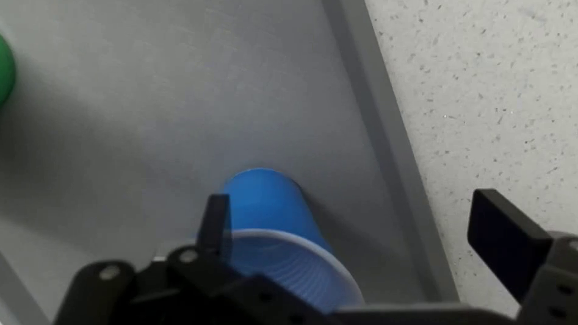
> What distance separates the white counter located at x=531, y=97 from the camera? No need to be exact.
270 mm
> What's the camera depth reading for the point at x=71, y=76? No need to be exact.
257 mm
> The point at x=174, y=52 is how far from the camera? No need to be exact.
254 mm
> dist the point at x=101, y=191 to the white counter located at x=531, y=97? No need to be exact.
268 mm
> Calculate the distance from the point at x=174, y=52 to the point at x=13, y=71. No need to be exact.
94 mm
